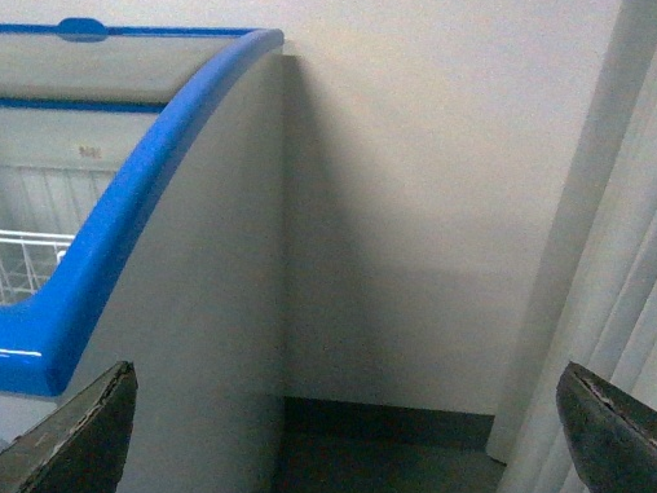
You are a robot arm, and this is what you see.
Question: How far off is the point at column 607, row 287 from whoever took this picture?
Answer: roughly 54.3 cm

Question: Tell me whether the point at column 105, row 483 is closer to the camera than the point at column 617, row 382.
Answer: yep

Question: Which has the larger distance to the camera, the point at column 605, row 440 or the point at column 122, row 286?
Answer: the point at column 122, row 286

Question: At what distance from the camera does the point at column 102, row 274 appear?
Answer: roughly 25.5 cm

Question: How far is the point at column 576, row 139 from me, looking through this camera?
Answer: roughly 72.6 cm

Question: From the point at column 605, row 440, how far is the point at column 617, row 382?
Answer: roughly 53.6 cm

